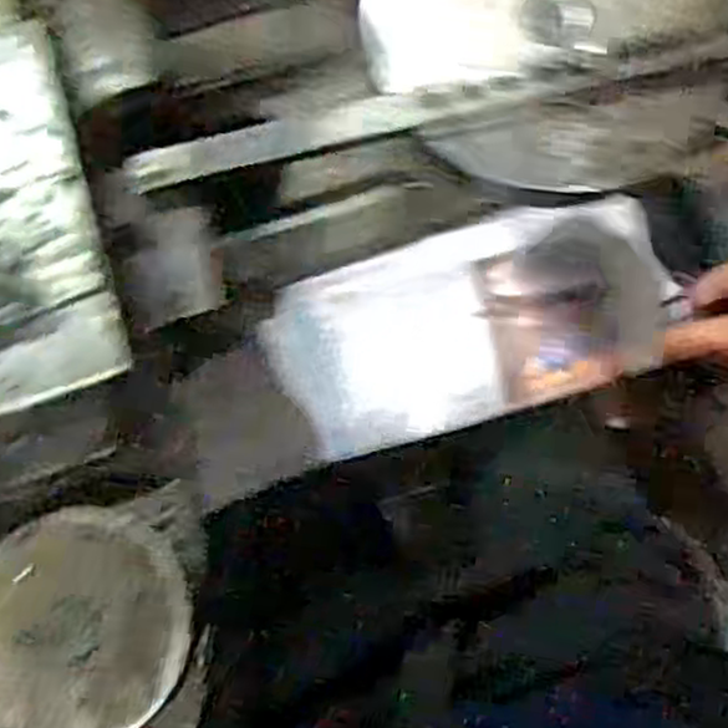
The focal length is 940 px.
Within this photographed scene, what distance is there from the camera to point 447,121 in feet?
1.594

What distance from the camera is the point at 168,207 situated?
18.93 inches

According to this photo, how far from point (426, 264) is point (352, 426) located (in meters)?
0.113

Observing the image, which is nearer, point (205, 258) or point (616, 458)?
point (205, 258)

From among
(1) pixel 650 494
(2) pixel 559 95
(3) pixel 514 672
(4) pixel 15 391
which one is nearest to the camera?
(4) pixel 15 391

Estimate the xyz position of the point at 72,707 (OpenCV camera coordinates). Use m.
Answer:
(-0.123, 0.147, 0.413)

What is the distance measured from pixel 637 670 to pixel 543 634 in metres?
0.059

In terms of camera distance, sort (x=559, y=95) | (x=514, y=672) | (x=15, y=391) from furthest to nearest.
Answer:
(x=514, y=672)
(x=559, y=95)
(x=15, y=391)

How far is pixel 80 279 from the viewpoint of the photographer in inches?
16.79

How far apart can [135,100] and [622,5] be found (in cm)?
26.8

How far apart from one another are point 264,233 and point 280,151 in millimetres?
43

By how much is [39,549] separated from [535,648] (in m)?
0.285

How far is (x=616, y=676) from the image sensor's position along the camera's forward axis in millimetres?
531

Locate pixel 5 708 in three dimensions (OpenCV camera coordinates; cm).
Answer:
(-15.0, 14.6, 41.2)

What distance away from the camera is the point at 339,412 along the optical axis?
23.57 inches

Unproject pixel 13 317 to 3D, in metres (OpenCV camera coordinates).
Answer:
(-0.147, -0.019, 0.418)

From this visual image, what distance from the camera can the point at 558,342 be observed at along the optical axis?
0.581m

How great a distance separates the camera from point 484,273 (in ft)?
1.895

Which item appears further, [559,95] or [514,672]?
[514,672]

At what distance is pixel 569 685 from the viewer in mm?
530

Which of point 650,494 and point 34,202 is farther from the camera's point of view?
point 650,494

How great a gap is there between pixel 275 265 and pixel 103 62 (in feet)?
0.469

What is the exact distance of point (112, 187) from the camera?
0.469 meters
